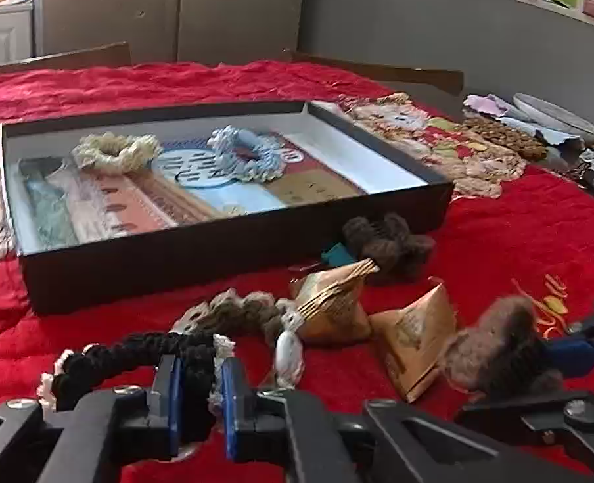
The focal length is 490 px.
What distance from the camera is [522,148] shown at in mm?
697

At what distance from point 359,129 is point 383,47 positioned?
1.142 metres

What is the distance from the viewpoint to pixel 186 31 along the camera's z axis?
147.6 cm

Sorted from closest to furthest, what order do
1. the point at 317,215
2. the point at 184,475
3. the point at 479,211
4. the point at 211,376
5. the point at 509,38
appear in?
the point at 211,376, the point at 184,475, the point at 317,215, the point at 479,211, the point at 509,38

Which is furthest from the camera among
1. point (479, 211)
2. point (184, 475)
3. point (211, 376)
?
point (479, 211)

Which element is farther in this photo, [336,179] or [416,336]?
[336,179]

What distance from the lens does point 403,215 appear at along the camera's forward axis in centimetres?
35.6

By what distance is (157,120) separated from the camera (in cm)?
43.4

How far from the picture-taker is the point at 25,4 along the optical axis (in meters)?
1.431

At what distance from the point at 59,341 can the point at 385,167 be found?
317mm

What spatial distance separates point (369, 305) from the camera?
0.949 ft

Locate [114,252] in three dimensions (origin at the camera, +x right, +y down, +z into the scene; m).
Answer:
(-0.092, 0.005, 0.236)

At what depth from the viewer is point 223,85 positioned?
670mm

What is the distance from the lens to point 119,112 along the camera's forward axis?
0.411m

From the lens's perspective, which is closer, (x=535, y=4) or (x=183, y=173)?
(x=183, y=173)

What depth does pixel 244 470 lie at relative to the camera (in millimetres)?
181

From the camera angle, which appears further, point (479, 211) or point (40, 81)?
point (40, 81)

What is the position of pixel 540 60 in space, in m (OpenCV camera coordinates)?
(0.599, -0.422, 1.009)

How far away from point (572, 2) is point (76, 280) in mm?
1175

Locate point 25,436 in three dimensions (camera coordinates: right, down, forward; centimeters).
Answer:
(-4.8, 3.7, 7.5)

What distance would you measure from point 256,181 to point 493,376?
0.273 m

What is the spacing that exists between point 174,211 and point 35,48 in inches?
64.44

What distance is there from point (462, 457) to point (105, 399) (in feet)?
0.244
